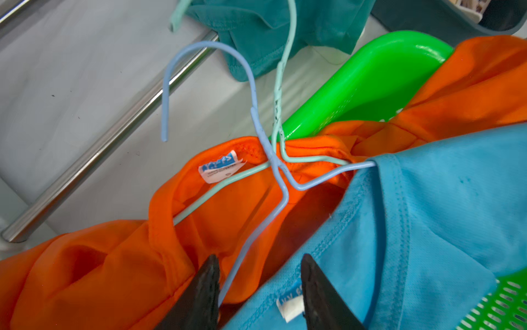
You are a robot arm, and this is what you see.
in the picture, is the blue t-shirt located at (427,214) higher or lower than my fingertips higher
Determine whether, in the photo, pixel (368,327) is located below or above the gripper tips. below
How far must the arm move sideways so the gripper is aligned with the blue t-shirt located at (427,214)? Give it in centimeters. 11.0 cm right
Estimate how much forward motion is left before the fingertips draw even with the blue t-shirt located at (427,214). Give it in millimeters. approximately 31 mm
